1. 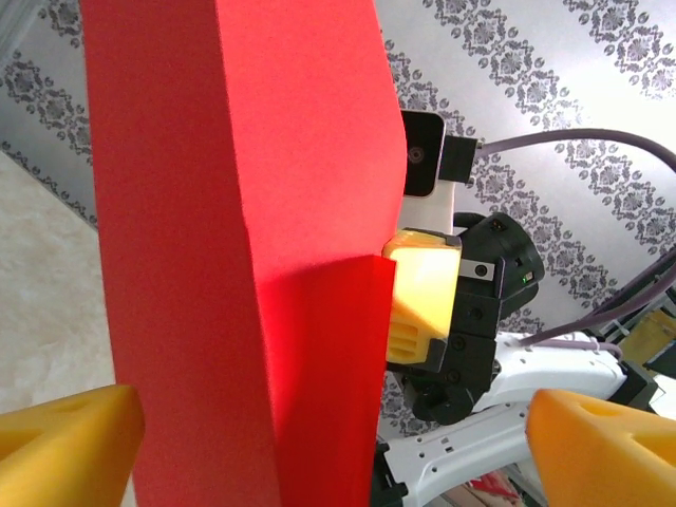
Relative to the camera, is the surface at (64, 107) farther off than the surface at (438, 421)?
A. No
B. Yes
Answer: B
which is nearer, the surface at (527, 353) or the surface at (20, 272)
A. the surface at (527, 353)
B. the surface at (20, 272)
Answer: A
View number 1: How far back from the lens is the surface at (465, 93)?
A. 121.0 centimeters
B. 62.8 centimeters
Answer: B
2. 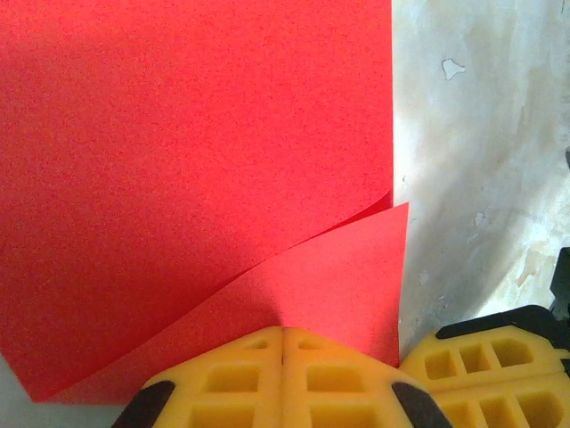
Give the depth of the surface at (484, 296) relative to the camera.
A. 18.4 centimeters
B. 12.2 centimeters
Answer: A
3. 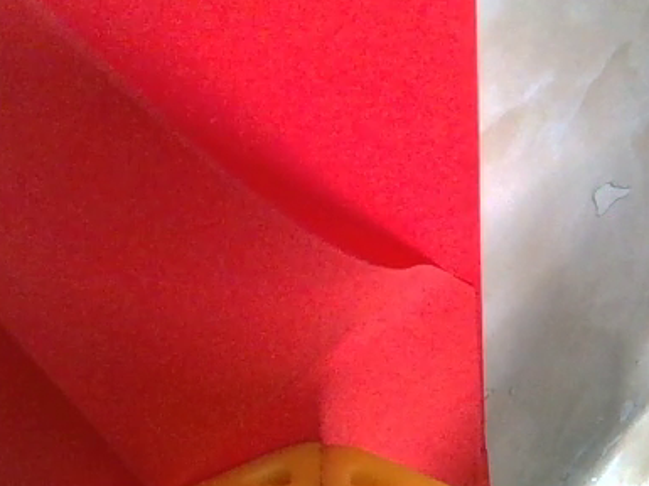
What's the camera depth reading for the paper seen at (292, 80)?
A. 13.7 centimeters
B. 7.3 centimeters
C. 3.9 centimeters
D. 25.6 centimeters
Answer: B
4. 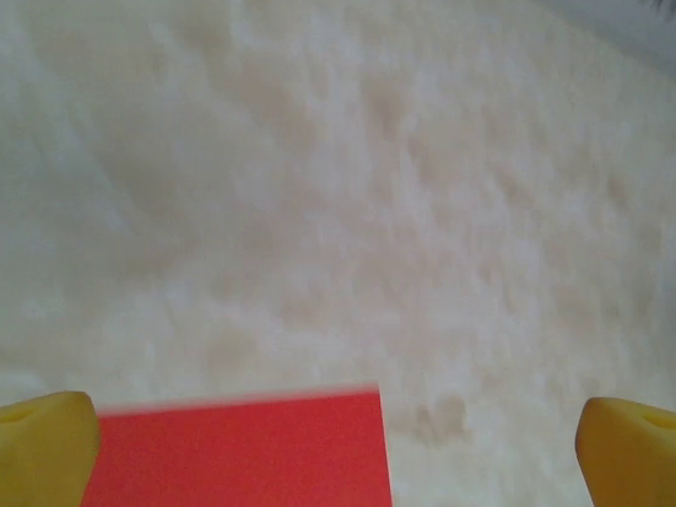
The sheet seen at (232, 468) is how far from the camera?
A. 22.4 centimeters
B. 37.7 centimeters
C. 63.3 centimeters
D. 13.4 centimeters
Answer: A
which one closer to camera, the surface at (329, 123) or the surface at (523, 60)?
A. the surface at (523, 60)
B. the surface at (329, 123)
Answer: B
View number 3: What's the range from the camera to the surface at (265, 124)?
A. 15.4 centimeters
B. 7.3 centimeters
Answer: B
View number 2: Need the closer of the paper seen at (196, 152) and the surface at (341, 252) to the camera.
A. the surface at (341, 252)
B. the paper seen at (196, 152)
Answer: B
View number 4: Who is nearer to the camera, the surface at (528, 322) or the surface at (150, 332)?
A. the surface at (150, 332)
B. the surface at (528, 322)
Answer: A
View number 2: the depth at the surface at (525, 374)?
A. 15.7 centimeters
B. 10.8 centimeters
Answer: B
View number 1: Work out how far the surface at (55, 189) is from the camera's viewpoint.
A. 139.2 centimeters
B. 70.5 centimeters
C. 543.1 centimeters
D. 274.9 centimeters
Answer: B
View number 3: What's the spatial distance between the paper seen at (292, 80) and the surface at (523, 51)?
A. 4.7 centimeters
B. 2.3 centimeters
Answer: A
